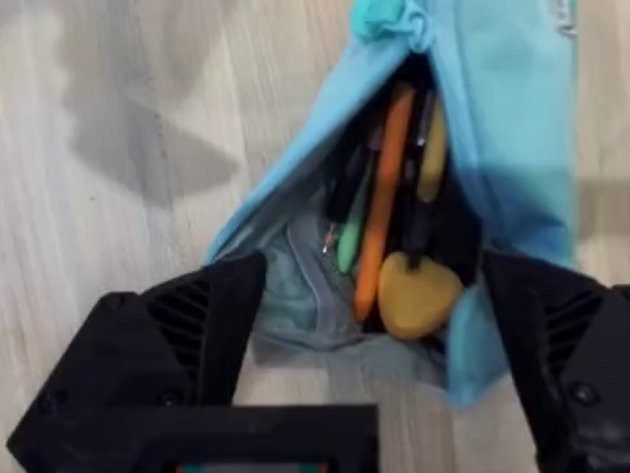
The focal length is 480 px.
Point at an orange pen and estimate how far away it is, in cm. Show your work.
Pixel: (372, 251)
Edges: (358, 319), (405, 83)
Apparent size = sqrt((405 - 358)**2 + (319 - 83)**2) = 241 px
Real size ~ 11.3 cm
Distance from the camera = focal length * real size / apparent size = 480 * 11.3 / 241 = 22.5 cm
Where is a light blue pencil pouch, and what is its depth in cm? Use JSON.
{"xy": [498, 45], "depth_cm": 17.6}
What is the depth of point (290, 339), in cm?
24.1
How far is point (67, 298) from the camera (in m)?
0.284
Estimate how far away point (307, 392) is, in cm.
27.3
